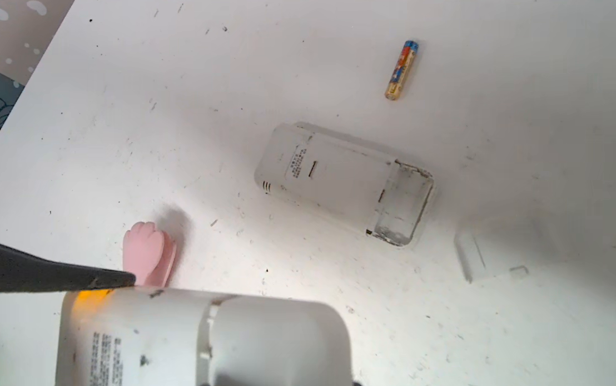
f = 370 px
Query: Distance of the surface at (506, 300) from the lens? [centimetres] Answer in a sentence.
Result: The camera is separated from the surface at (506, 300) by 22.4 centimetres.
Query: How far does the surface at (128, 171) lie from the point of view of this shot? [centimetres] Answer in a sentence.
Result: In this image, the depth of the surface at (128, 171) is roughly 38.3 centimetres.
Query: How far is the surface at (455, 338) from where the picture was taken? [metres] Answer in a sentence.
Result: The z-distance from the camera to the surface at (455, 338) is 0.229 metres.
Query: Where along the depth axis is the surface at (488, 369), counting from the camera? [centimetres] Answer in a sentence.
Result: The camera is separated from the surface at (488, 369) by 21.9 centimetres.
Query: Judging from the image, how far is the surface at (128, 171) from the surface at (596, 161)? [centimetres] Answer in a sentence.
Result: The vector from the surface at (128, 171) to the surface at (596, 161) has a length of 38.7 centimetres.
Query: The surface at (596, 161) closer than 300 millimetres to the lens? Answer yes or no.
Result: yes
